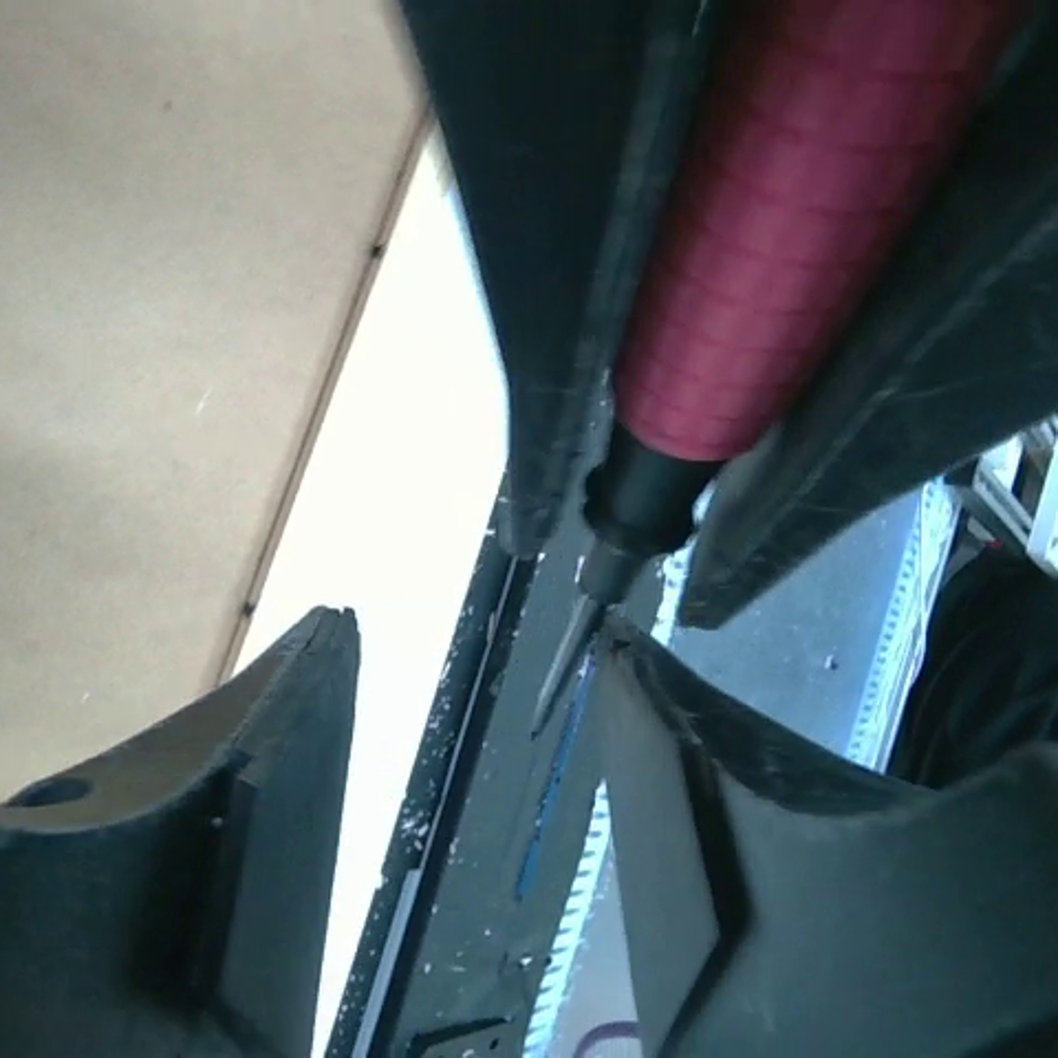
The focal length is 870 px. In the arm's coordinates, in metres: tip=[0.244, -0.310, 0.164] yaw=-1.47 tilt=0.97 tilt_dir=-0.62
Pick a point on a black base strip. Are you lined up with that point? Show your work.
Black base strip: pixel (470, 752)
Spot straight below the gripper: (134, 523)
Gap right in the picture ≈ 0.148 m
Gap up in the picture ≈ -0.127 m
Picture right, in the arm's axes = (cos(yaw), sin(yaw)) = (cos(-1.47), sin(-1.47)) = (0.101, -0.995)
Picture up, in the arm's axes = (-sin(yaw), cos(yaw)) = (0.995, 0.101)
Move = gap right × picture right + gap up × picture up = 0.148 × (0.101, -0.995) + (-0.127) × (0.995, 0.101) = (-0.111, -0.160) m
Target = tip + move = (0.244, -0.310) + (-0.111, -0.160) = (0.133, -0.470) m
Length of the move = √((-0.111)² + (-0.160)²) = 0.195 m
Lined up (within 0.02 m)? 0.195 ≥ 0.02, so no
